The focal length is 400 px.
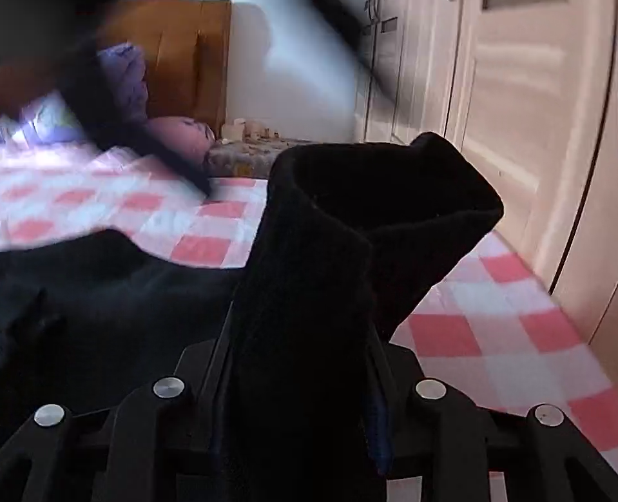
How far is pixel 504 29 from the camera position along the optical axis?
453 millimetres

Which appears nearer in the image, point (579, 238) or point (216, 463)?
point (216, 463)

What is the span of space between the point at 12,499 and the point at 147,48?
6.285 feet

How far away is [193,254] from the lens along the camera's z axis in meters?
0.412

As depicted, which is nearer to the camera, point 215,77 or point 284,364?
point 284,364

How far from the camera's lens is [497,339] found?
320mm

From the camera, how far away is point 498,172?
507 millimetres

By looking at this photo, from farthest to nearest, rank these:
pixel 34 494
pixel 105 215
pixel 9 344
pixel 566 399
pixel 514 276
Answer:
pixel 105 215
pixel 514 276
pixel 566 399
pixel 9 344
pixel 34 494

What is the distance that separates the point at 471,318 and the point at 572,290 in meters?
0.115

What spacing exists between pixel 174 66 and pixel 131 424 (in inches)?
72.26

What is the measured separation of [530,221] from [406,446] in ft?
1.432

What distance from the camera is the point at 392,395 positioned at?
80 mm

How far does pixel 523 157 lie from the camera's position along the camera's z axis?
1.431ft

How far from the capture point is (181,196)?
1.796 feet

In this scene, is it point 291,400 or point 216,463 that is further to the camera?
point 291,400

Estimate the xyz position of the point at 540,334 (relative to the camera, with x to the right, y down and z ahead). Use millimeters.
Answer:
(216, 82, 322)

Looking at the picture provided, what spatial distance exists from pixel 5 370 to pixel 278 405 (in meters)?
0.220

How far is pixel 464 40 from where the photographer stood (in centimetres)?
59.1

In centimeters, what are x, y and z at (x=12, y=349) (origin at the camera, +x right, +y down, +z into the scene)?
(-19.6, 7.1, 20.6)

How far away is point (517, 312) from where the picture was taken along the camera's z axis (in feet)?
1.162

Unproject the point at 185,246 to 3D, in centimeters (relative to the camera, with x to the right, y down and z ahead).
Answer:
(-13.7, -0.4, 42.6)

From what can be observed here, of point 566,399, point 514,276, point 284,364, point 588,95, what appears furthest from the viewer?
point 514,276

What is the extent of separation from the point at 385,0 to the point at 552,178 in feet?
3.623
